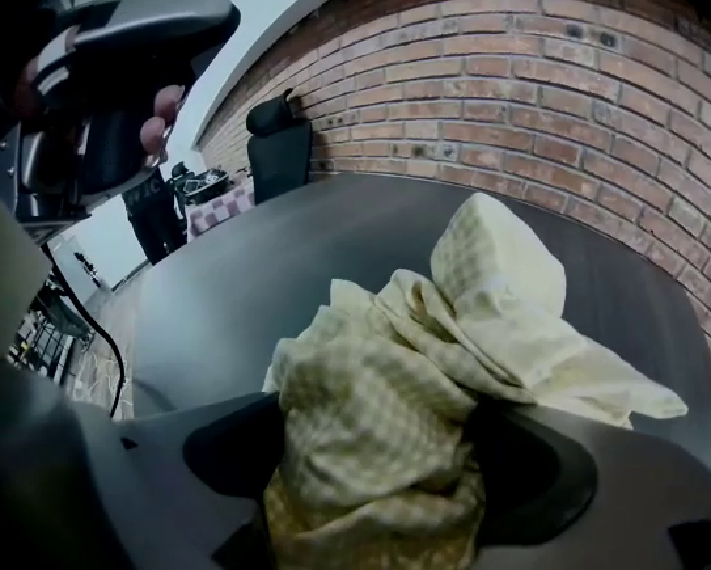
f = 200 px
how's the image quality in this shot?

it's a bit soft and grainy, with strong wide-angle distortion and dark corners.

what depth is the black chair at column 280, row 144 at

76.7 centimetres

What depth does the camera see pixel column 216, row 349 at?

19.3 centimetres

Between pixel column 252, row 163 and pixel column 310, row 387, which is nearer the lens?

pixel column 310, row 387

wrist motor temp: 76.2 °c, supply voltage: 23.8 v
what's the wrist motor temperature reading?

the wrist motor is at 76.2 °c.

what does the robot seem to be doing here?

it seems to be picking up or handling a piece of cloth over a dark table.

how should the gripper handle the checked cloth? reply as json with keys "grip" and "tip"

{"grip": "gentle but firm pinch", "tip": "move slowly so the fabric doesn't slip or snag"}

